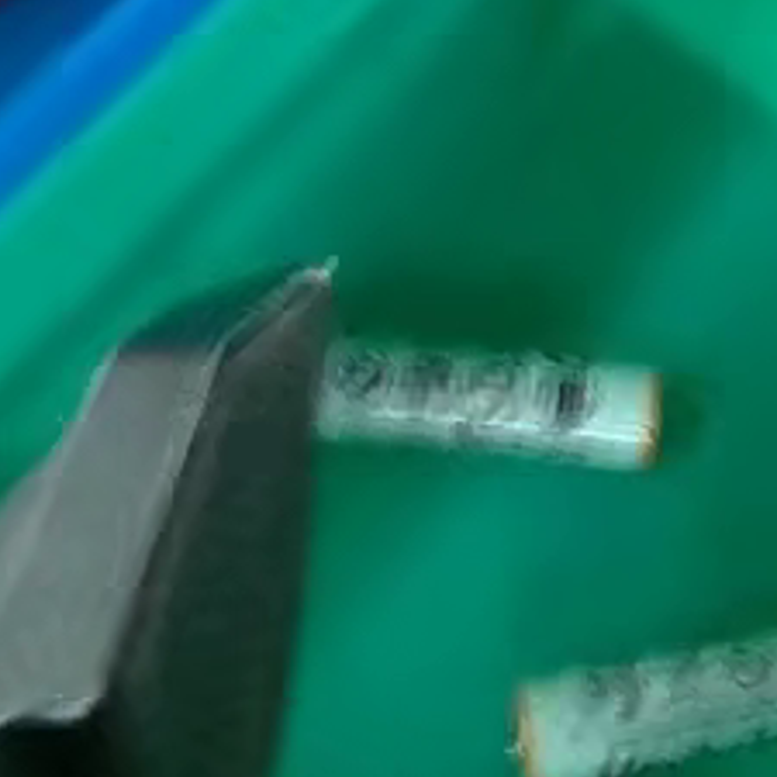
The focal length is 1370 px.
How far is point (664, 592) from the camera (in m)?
0.190
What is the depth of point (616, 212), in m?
0.204
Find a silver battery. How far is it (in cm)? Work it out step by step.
Position in the image: (385, 391)
Edges: (486, 448), (494, 358)
Apparent size = √((494 - 486)² + (448 - 358)²) = 90 px
Real size ≈ 1.2 cm
Depth = focal length × real size / apparent size = 1370 × 1.2 / 90 = 18.3 cm
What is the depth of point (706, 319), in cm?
20.2
